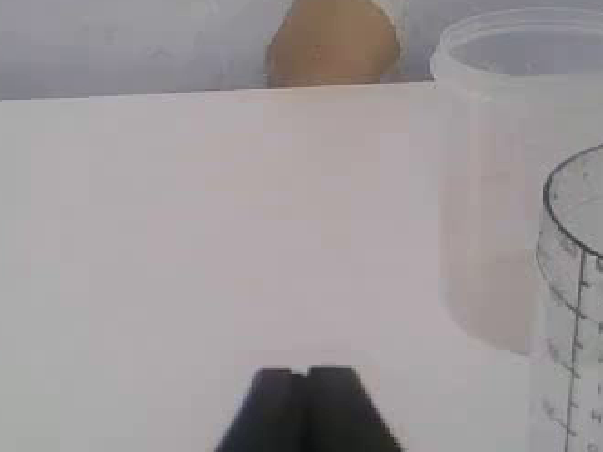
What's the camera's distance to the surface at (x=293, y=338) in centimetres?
39.5 centimetres

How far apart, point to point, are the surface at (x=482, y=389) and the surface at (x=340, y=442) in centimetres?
28.2 centimetres

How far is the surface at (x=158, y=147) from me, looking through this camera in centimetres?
56.4 centimetres

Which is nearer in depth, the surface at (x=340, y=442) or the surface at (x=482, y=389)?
the surface at (x=340, y=442)

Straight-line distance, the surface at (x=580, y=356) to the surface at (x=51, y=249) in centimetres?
30.8 centimetres

